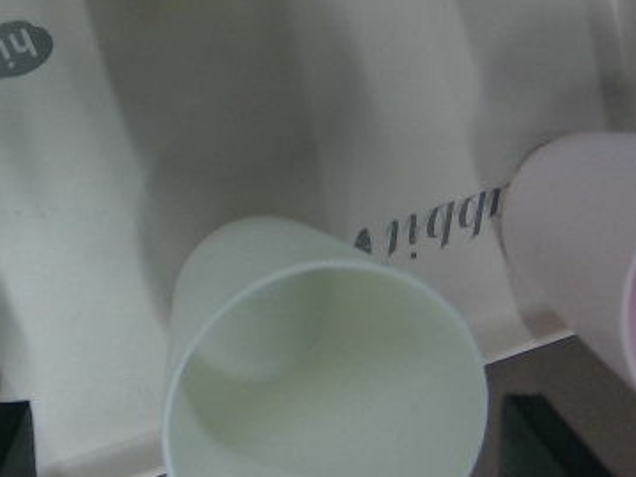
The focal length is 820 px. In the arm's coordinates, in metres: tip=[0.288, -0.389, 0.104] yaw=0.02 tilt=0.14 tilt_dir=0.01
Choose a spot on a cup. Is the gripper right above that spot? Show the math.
Cup: at (326, 405)
Spot straight below the gripper: (199, 274)
Offset right in the image ~ 0.036 m
Offset up in the image ~ -0.038 m
Image right, in the arm's axes = (cos(yaw), sin(yaw)) = (cos(0.02), sin(0.02)) = (1.000, 0.020)
Image up, in the arm's axes = (-sin(yaw), cos(yaw)) = (-0.020, 1.000)
Move = offset right * image right + offset up * image up = 0.036 * (1.000, 0.020) + (-0.038) * (-0.020, 1.000) = (0.037, -0.037) m
Target = tip + move = (0.288, -0.389) + (0.037, -0.037) = (0.325, -0.426) m
Distance to move = sqrt(0.037**2 + (-0.037)**2) = 0.052 m
Lined up (within 0.02 m)? 0.052 >= 0.02, so no
